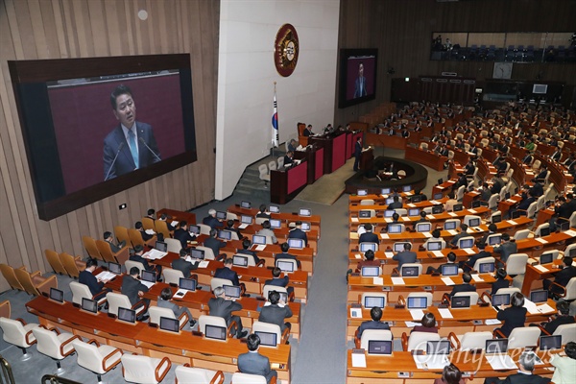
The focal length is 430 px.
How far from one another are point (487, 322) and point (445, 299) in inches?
33.9

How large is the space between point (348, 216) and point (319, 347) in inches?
277

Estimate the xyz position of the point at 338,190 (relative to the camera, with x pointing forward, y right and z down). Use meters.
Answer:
(17.11, 2.01, -0.06)

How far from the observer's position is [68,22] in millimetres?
10211

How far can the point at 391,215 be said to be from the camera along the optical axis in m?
13.1

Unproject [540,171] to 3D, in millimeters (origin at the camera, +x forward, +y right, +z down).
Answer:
(17344, 10207, -836)

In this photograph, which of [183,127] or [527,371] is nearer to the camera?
[527,371]

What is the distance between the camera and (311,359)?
7.86 m

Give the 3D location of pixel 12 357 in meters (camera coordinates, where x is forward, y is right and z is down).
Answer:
(7.81, -5.03, 3.02)

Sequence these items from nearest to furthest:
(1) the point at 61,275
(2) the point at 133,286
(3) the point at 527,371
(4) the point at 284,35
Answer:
(3) the point at 527,371 → (2) the point at 133,286 → (1) the point at 61,275 → (4) the point at 284,35

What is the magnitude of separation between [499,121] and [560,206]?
14.9m

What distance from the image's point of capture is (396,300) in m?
9.31

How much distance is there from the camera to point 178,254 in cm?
1049

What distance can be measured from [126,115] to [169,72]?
7.24 feet

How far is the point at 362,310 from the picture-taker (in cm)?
820

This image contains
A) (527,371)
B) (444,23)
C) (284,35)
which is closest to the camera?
(527,371)

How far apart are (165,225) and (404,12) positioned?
90.7ft

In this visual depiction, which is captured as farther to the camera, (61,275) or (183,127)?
(183,127)

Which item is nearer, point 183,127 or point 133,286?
point 133,286

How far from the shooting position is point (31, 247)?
10.2 m

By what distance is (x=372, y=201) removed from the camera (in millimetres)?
14359

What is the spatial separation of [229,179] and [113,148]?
5.63 metres

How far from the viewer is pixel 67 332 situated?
27.5 ft
